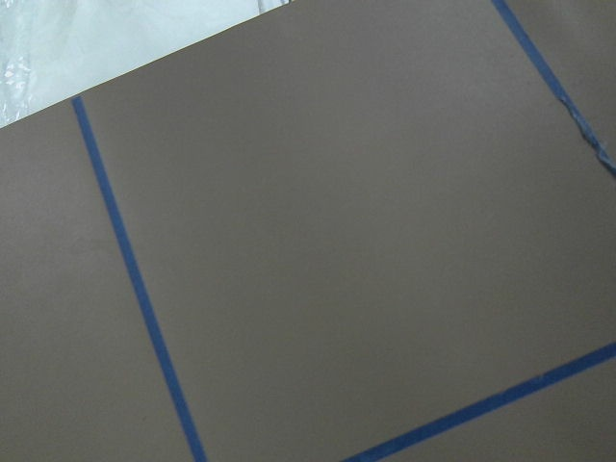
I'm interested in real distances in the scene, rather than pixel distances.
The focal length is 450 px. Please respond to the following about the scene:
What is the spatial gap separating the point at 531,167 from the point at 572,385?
0.17m

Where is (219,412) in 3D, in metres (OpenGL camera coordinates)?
(-0.071, -0.144, -0.360)

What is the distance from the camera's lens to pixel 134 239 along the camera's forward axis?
1.306 ft

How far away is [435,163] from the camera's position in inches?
15.18

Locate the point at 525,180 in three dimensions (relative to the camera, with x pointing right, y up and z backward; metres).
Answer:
(0.181, 0.044, -0.375)

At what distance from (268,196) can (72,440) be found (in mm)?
259

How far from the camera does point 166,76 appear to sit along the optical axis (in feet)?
1.41

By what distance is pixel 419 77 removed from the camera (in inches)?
15.91

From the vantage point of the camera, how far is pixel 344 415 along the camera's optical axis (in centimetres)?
35.1

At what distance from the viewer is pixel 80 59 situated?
1.718 ft

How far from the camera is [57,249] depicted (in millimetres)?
402

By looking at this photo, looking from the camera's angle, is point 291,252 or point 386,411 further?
point 291,252

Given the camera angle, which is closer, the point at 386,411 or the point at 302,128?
the point at 386,411

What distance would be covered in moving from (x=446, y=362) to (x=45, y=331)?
13.32 inches

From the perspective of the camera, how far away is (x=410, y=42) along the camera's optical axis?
41.2 centimetres

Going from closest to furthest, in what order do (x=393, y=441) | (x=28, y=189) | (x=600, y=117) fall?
(x=393, y=441) < (x=600, y=117) < (x=28, y=189)

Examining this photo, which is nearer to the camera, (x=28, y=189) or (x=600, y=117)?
(x=600, y=117)

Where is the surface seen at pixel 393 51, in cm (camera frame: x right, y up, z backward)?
(7.8, 16.8, -41.2)

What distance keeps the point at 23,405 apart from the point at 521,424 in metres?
0.40

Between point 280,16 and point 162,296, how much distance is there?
0.935ft

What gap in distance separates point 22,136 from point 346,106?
0.31m

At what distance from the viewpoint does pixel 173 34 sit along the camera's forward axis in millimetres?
531

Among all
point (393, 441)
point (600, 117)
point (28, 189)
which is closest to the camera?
point (393, 441)
